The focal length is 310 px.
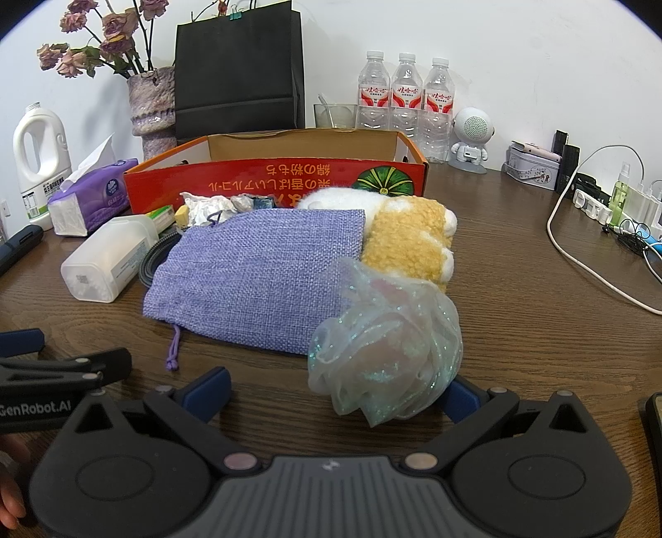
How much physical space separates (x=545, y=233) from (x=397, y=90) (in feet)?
1.24

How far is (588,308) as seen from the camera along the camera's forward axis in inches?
8.01

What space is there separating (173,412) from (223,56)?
0.61 meters

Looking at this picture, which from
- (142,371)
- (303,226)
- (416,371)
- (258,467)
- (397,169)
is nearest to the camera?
(258,467)

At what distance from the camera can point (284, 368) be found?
0.542 ft

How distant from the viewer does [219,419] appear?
138 millimetres

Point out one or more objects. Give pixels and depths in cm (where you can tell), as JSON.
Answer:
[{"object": "iridescent mesh bag", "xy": [389, 348]}, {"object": "purple burlap pouch", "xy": [265, 281], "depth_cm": 18.2}, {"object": "white cable", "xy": [576, 261]}, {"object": "red cardboard box", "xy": [289, 178], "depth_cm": 26.9}, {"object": "translucent cotton-swab box", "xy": [107, 257], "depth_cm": 19.8}, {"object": "yellow-white plush toy", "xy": [410, 245], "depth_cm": 16.8}]

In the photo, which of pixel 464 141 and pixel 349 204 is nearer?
pixel 349 204

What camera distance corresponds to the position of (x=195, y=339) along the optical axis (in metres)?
0.18

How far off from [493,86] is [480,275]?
52.6 cm

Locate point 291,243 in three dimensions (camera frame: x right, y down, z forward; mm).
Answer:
(-25, -35, 190)

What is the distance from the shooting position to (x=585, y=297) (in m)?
0.21

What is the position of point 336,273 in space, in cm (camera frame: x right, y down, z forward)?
(0.3, -1.4, 17.9)

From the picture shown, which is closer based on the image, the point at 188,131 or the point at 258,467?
the point at 258,467

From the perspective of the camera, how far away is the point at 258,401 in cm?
14.8

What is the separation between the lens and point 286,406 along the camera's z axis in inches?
5.76

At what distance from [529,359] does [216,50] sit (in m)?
0.66

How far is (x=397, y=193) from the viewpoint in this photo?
0.27 m
